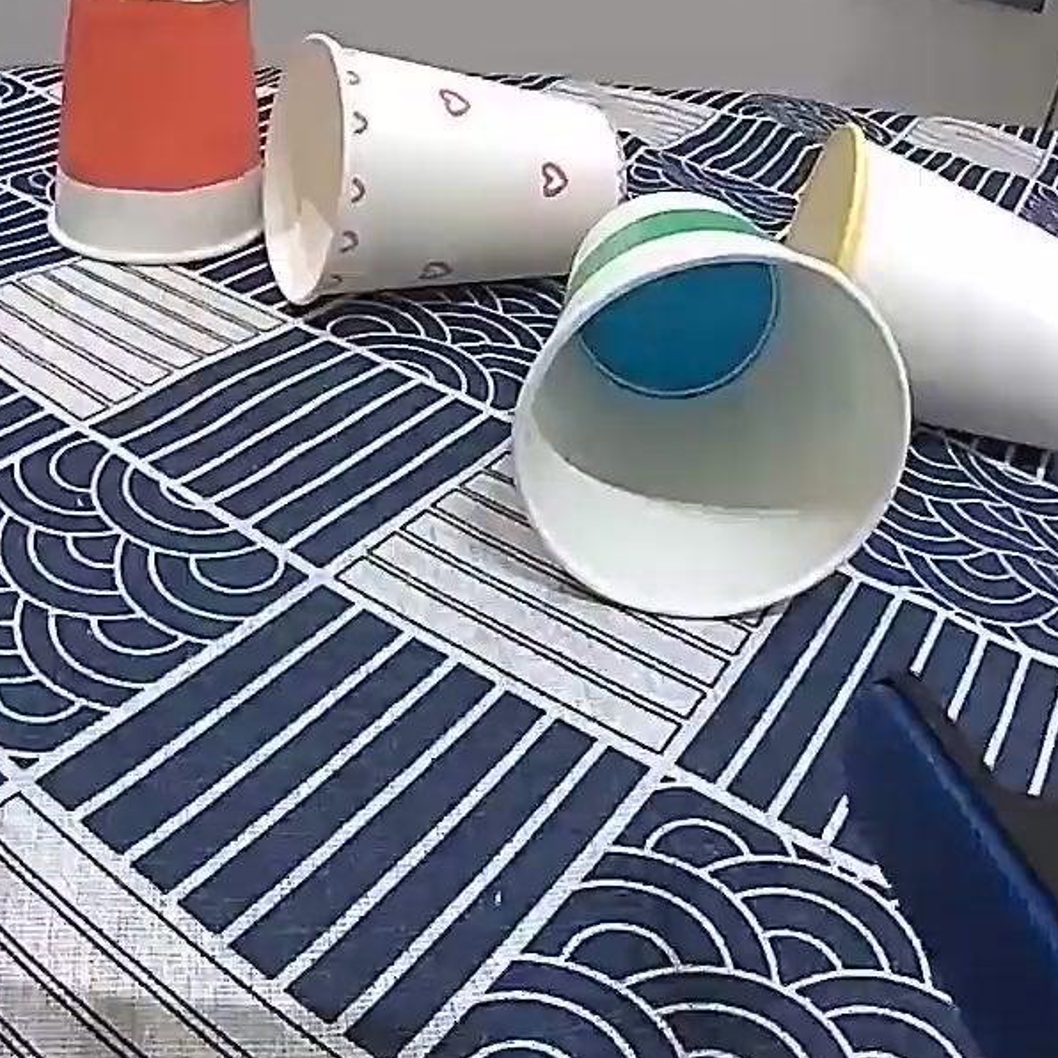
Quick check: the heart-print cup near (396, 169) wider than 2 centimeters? yes
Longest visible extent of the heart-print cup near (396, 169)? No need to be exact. roughly 11 centimeters
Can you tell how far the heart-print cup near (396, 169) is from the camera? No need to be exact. roughly 27 centimeters
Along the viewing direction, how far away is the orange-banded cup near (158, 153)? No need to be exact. roughly 31 centimeters
